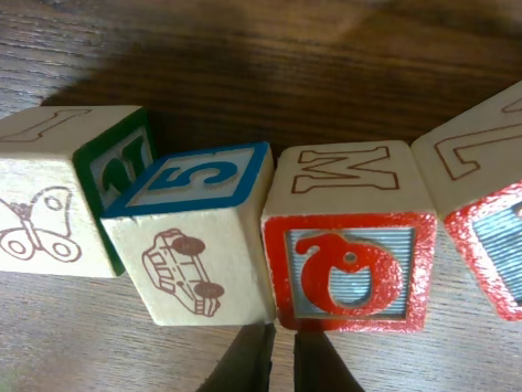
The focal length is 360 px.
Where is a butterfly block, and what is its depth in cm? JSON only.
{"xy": [32, 172], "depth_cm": 6.7}
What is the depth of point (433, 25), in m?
0.070
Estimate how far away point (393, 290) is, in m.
0.067
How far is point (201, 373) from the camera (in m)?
0.144
